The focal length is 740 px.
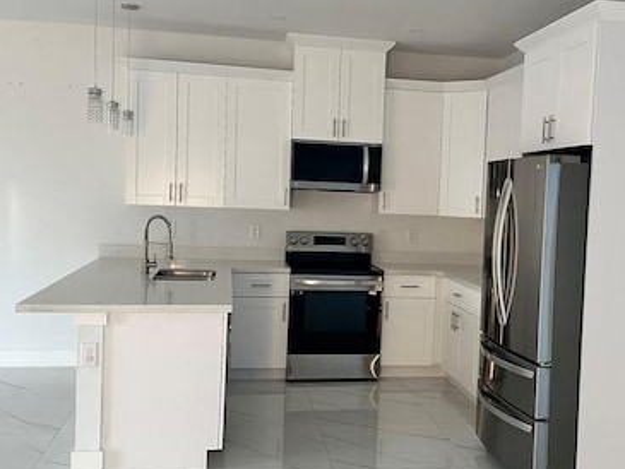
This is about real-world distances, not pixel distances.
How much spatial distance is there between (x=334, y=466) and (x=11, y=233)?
325 centimetres

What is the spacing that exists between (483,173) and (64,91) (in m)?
3.20

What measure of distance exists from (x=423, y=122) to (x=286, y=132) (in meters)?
1.07

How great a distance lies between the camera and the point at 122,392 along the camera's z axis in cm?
369

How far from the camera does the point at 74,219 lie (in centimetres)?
575

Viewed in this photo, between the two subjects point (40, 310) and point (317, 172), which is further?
point (317, 172)

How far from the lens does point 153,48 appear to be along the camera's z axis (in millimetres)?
5739

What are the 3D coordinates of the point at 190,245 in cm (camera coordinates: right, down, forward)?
(-94, 9, 584)

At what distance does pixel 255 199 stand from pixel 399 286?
4.15 ft

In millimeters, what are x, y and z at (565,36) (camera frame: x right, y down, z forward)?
(1220, -954, 3452)

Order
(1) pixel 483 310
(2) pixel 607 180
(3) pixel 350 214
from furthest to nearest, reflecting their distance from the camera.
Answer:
(3) pixel 350 214
(1) pixel 483 310
(2) pixel 607 180

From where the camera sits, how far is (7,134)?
18.6 feet

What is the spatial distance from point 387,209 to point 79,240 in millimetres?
2349

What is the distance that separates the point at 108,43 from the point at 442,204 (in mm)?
2805

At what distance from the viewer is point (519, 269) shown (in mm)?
3465

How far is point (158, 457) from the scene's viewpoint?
373 centimetres

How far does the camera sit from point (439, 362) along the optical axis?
18.5 feet

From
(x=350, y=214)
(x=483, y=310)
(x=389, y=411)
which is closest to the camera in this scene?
(x=483, y=310)

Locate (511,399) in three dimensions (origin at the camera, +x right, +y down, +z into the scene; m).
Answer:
(0.98, 0.82, 3.56)

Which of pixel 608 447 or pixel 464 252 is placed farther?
pixel 464 252

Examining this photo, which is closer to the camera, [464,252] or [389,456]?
[389,456]

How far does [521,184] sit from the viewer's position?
11.4 feet

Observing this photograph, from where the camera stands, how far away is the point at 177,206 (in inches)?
219
